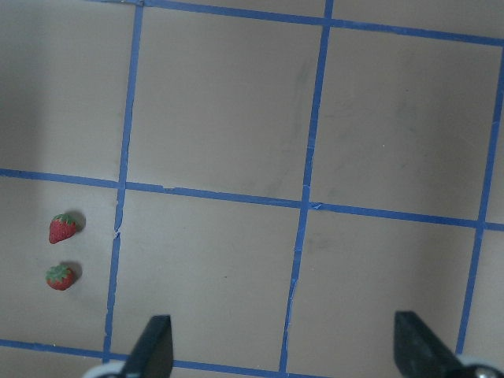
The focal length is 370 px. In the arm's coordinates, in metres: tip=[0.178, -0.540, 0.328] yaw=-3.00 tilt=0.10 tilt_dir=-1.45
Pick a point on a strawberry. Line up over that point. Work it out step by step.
Strawberry: at (64, 226)
Going straight down, the gripper lands at: (265, 231)
Gap right in the image ~ -0.253 m
Gap up in the image ~ 0.016 m
Image right, in the arm's axes = (cos(yaw), sin(yaw)) = (cos(-3.00), sin(-3.00)) = (-0.990, -0.141)
Image up, in the arm's axes = (-sin(yaw), cos(yaw)) = (0.141, -0.990)
Move = gap right * image right + gap up * image up = -0.253 * (-0.990, -0.141) + 0.016 * (0.141, -0.990) = (0.253, 0.020) m
Goal = tip + move = (0.178, -0.540) + (0.253, 0.020) = (0.431, -0.520) m
Distance to move = sqrt(0.253**2 + 0.020**2) = 0.254 m
Lined up already (within 0.02 m)? 0.254 >= 0.02, so no
